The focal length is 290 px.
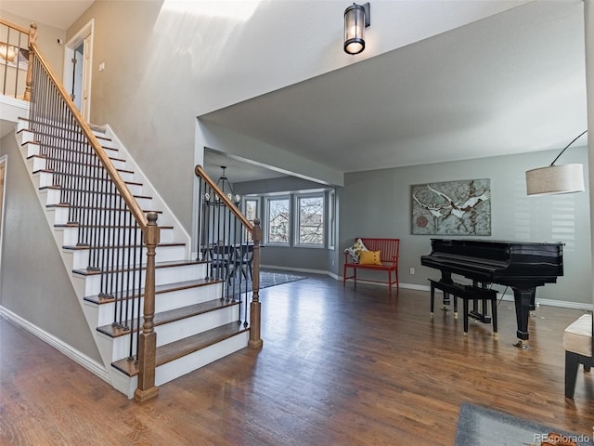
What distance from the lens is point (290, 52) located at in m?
2.52

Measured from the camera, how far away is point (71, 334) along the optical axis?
2393 mm

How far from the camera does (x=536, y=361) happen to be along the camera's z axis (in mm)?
2461

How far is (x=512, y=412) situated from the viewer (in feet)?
5.81

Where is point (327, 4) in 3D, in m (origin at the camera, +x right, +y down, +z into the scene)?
(0.23, -1.70, 2.27)

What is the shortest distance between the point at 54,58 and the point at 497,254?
27.0 ft

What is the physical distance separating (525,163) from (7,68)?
29.7ft

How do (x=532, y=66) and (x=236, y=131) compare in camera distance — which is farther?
(x=236, y=131)

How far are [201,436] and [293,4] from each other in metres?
3.10

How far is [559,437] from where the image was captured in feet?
2.72

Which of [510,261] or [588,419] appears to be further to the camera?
[510,261]

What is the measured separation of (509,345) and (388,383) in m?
1.57

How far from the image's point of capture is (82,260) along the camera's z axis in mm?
2393

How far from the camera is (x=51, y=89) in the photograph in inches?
125

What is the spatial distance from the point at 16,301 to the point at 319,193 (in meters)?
5.83

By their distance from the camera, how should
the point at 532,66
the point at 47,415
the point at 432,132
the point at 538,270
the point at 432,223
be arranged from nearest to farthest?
1. the point at 47,415
2. the point at 532,66
3. the point at 538,270
4. the point at 432,132
5. the point at 432,223

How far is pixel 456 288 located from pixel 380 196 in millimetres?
2875

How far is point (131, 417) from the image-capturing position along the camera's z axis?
5.46ft

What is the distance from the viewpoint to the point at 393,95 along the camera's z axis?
272 centimetres

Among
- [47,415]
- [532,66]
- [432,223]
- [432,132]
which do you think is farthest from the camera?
[432,223]

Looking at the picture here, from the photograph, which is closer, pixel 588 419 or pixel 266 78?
pixel 588 419

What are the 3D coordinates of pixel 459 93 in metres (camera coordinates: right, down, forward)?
(1.49, -1.18, 2.67)

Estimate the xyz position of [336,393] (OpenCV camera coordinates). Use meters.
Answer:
(0.26, 1.13, 1.94)
